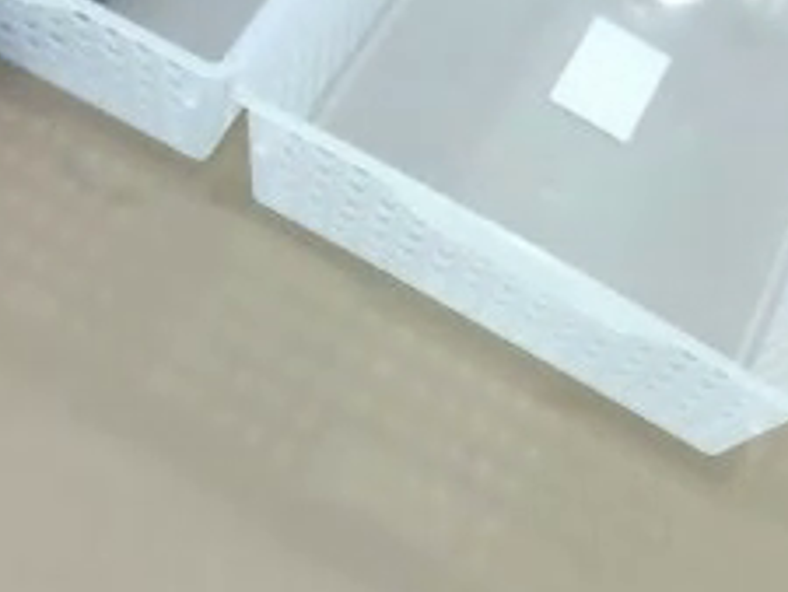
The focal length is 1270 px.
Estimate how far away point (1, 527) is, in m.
0.406
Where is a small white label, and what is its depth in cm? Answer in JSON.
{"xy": [611, 75], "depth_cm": 48.9}
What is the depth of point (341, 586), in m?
0.411
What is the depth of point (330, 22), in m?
0.436
